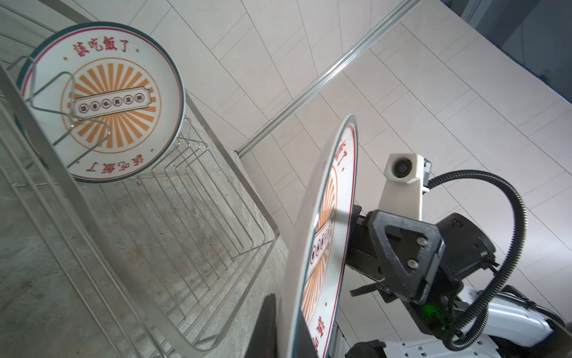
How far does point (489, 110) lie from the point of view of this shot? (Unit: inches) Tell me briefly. Point (489, 110) is at a depth of 25.7 inches.
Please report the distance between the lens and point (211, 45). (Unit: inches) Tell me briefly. Measured from the camera, point (211, 45) is 21.0 inches away.
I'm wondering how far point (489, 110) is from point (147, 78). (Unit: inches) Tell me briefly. The vector from point (147, 78) to point (489, 110) has a length of 37.5 inches.
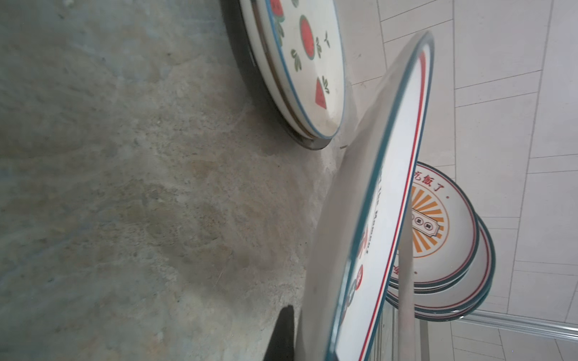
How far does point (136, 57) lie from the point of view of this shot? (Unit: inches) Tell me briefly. Point (136, 57) is at a depth of 5.2 inches.
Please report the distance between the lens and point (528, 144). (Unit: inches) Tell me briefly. Measured from the camera, point (528, 144) is 19.5 inches away.
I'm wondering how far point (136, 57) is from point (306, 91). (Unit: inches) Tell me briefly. The vector from point (306, 91) to point (136, 57) has a length of 5.9 inches.
